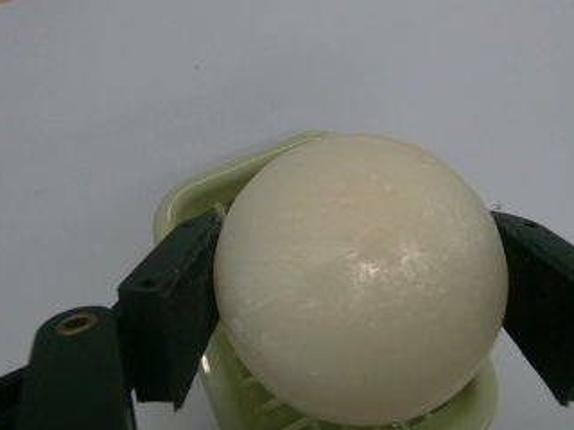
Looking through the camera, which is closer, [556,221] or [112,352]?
[112,352]

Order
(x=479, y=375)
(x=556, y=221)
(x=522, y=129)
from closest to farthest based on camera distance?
(x=479, y=375) < (x=556, y=221) < (x=522, y=129)

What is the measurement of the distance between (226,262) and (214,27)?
18.7cm

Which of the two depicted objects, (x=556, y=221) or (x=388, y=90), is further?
(x=388, y=90)

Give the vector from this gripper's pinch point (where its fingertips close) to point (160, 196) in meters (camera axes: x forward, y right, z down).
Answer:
(0.071, -0.075, -0.016)

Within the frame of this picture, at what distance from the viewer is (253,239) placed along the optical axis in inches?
3.10

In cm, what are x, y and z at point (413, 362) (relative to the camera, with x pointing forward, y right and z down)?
(6.8, 2.3, 2.7)

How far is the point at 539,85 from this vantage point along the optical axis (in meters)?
0.201

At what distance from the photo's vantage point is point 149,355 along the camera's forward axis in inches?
2.76

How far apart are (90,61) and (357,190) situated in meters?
0.200

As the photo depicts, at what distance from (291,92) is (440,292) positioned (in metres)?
0.158

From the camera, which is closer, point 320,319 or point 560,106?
point 320,319

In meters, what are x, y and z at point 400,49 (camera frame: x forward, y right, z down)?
(0.214, 0.064, -0.093)

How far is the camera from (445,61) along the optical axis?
0.209 meters

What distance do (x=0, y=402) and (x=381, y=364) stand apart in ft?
0.200

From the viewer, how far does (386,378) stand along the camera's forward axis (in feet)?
0.223

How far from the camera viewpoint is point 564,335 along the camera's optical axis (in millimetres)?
69

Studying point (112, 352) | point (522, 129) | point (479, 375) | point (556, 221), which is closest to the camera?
point (112, 352)

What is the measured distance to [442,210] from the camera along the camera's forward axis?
76 millimetres

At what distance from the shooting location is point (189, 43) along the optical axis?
0.721 feet

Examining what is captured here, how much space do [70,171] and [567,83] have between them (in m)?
0.260

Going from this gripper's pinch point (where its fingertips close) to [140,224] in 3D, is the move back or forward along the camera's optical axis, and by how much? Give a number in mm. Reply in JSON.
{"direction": "forward", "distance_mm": 66}

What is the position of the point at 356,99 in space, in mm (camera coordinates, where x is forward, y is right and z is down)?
(201, 36, -60)

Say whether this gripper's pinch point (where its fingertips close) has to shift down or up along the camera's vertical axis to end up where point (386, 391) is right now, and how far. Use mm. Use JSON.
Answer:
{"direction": "down", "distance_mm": 24}

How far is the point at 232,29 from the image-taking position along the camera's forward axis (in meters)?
0.223

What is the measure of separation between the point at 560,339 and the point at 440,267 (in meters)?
0.027

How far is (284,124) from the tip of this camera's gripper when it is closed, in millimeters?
101
